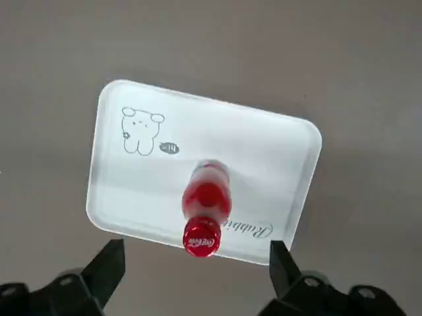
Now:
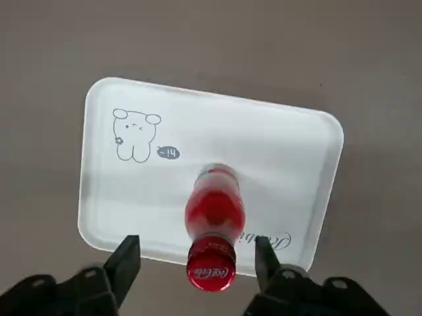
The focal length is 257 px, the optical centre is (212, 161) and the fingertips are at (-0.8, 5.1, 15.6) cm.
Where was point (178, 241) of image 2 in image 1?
[173, 226]
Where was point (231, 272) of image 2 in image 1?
[216, 243]
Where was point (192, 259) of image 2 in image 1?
[187, 233]
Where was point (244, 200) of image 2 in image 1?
[232, 193]
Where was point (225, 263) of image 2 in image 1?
[212, 236]
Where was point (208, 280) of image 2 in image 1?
[199, 247]
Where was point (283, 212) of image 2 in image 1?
[266, 205]
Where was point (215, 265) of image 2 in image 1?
[204, 237]
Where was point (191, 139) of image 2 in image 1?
[190, 137]
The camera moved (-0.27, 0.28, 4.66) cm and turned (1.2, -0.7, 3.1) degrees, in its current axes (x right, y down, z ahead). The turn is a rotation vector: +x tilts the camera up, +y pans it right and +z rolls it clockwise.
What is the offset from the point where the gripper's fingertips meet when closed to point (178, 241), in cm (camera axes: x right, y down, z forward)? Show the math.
Match in image 1: (173, 226)
Lens distortion: small
Corrected for the turn = (173, 226) rotated by (-1.2, 0.7, -3.1) degrees = (180, 234)
Parallax in y = 234 - 241 = -7 px, too small to triangulate
Depth by eye ≈ 34.0 cm
Right of the camera = (x - centre x) · depth / focal length = (178 - 212) · 34.0 / 257 = -4.5 cm
Down from the camera = (y - centre y) · depth / focal length = (241 - 161) · 34.0 / 257 = 10.6 cm
Offset = (right, down, depth) - fingertips = (-4.5, 10.6, 34.0) - (-0.8, 5.1, 15.6) = (-3.7, 5.5, 18.4) cm
Between the fingers? no
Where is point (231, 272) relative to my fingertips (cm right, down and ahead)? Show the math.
Match in image 1: (216, 243)
Lens distortion: small
Corrected for the turn = (216, 243) rotated by (-1.2, 0.7, -3.1) degrees = (224, 249)
Parallax in y = 249 - 272 = -23 px
Pixels from centre = 249 - 161 = 88 px
Depth = (focal length · move down - pixels from centre · move ahead) / parallax = (257 · 0.28 - 88 · 4.66) / (-23) = (71.96 - 410.08) / (-23) = -338.12 / (-23) = 14.7 cm
Right of the camera = (x - centre x) · depth / focal length = (231 - 212) · 14.7 / 257 = 1.1 cm
Down from the camera = (y - centre y) · depth / focal length = (272 - 161) · 14.7 / 257 = 6.3 cm
Offset = (right, down, depth) - fingertips = (1.1, 6.3, 14.7) - (-0.8, 5.1, 15.6) = (1.9, 1.2, -0.9) cm
Between the fingers? maybe
